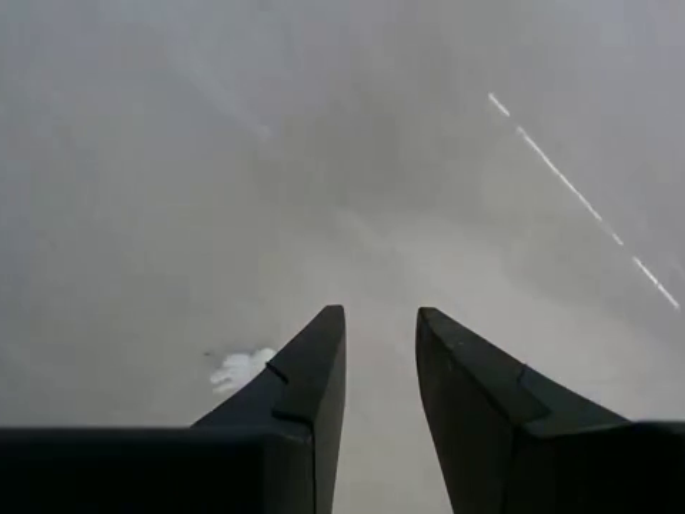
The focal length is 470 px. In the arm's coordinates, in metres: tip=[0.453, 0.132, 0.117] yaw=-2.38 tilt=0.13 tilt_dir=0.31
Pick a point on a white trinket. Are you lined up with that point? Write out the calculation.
White trinket: pixel (240, 367)
Where the gripper would land: (396, 225)
Gap right in the image ~ -0.075 m
Gap up in the image ~ -0.075 m
Image right, in the arm's axes = (cos(yaw), sin(yaw)) = (cos(-2.38), sin(-2.38)) = (-0.724, -0.690)
Image up, in the arm's axes = (-sin(yaw), cos(yaw)) = (0.690, -0.724)
Move = gap right * image right + gap up * image up = -0.075 * (-0.724, -0.690) + (-0.075) * (0.690, -0.724) = (0.003, 0.106) m
Target = tip + move = (0.453, 0.132) + (0.003, 0.106) = (0.456, 0.238) m
Length of the move = sqrt(0.003**2 + 0.106**2) = 0.106 m
Lined up (within 0.02 m)? 0.106 >= 0.02, so no
